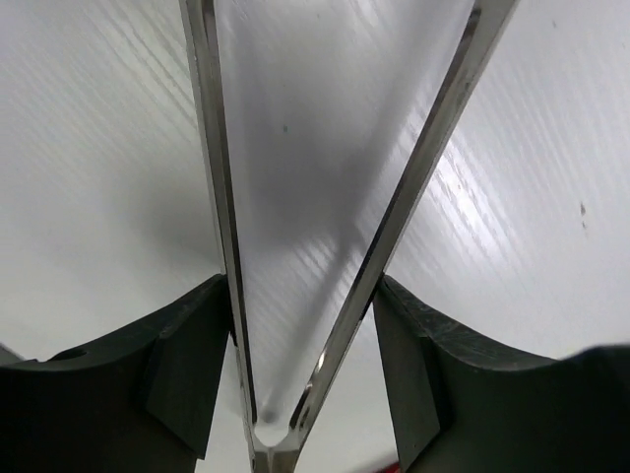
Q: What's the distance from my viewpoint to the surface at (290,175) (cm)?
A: 14 cm.
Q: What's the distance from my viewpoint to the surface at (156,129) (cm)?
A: 13 cm.
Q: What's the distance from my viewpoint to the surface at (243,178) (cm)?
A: 14 cm.
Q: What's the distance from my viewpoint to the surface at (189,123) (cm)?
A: 13 cm.
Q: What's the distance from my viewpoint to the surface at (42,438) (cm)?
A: 5 cm.
